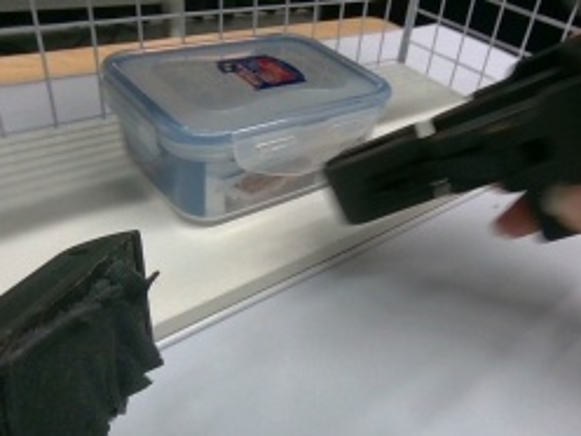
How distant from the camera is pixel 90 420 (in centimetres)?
7.3

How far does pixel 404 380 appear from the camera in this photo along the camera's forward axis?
197mm

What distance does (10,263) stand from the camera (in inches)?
8.32

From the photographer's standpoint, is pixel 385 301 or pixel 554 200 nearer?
pixel 554 200

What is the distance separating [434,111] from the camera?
36.4 centimetres

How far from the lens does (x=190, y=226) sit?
240 millimetres

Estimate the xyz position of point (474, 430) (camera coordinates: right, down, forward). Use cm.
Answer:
(6.9, 7.9, 18.1)

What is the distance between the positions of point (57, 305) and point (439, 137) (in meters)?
0.133

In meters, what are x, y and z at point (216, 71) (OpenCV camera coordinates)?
(-0.034, -0.070, 0.252)

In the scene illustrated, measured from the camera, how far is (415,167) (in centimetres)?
17.5

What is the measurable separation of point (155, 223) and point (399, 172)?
11.7 cm

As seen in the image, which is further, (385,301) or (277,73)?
(277,73)

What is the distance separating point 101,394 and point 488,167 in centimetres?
13.0

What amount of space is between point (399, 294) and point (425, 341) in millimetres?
29

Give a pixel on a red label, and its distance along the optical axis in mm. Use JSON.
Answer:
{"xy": [261, 73], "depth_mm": 254}

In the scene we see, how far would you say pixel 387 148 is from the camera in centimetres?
17.7

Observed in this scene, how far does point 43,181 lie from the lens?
255 millimetres

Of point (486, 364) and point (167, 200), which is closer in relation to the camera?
point (486, 364)
